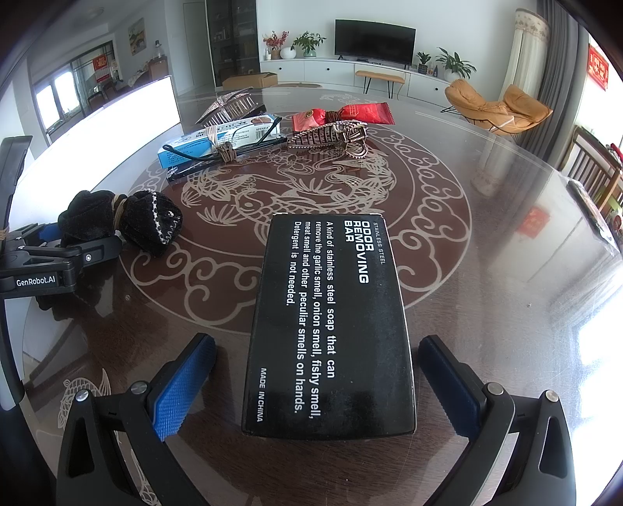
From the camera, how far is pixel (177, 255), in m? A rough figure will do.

Looks like 0.15m.

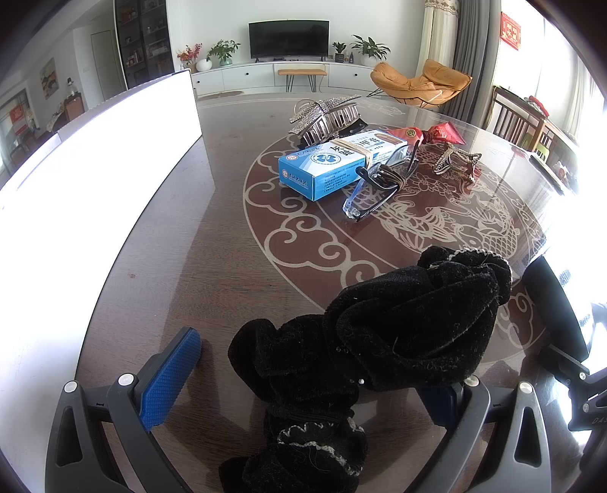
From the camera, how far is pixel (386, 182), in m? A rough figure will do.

Looks like 0.19m.

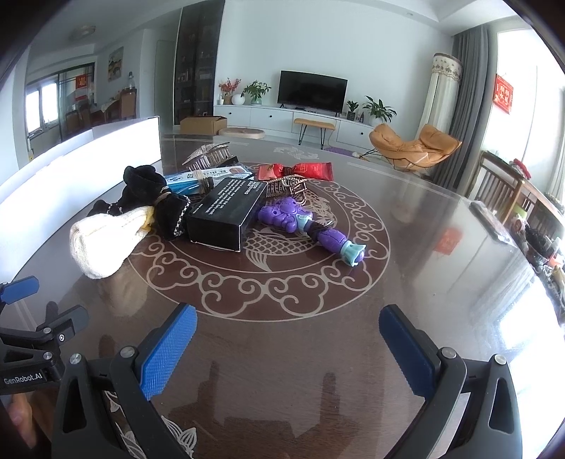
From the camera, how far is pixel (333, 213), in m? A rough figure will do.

Looks like 0.29m.

